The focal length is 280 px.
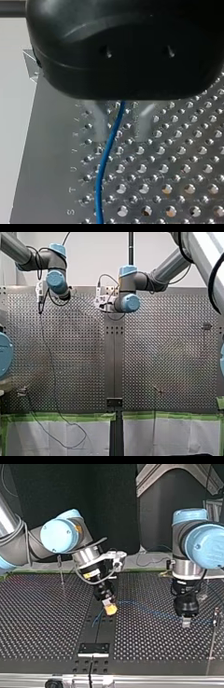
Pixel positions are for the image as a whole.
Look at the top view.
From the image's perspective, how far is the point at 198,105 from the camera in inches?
12.50

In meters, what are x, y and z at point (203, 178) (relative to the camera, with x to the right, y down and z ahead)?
(0.083, 0.060, 0.258)

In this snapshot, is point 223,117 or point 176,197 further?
point 223,117

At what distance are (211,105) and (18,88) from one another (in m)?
0.229

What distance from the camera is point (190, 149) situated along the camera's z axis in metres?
0.278

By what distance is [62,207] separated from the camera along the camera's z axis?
235 mm

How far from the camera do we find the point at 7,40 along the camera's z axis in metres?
0.423

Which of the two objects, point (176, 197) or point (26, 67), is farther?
point (26, 67)

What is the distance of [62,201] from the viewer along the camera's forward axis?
0.239 meters

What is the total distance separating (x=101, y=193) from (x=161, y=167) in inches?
2.48

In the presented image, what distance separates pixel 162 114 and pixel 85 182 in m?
0.114

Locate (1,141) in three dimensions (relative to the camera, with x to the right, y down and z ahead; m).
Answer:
(-0.115, 0.031, 0.291)

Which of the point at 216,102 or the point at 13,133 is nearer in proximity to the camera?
the point at 13,133

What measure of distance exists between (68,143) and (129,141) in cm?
6.1

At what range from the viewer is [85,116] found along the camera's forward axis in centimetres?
30.2

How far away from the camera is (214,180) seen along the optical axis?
0.841ft

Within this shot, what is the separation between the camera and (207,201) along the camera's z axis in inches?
9.58
